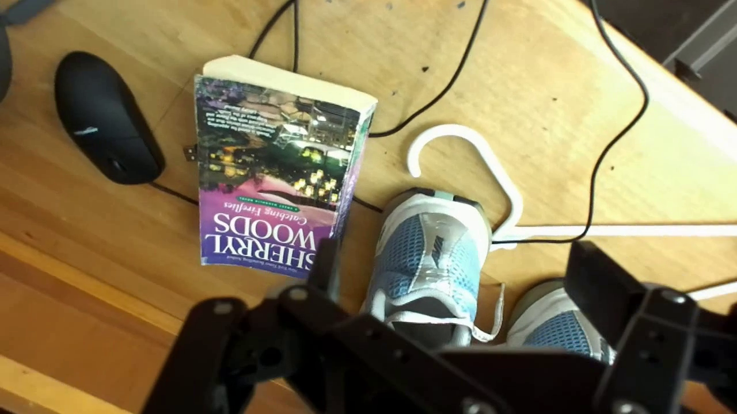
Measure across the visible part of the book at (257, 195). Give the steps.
Physical size ~ 15.6 cm
Opposite edges: (240, 266), (290, 71)
Size in the image = sqrt((290 - 240)**2 + (266 - 71)**2) = 201 px
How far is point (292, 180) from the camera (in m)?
0.288
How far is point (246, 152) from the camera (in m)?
0.281
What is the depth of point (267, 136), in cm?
27.2
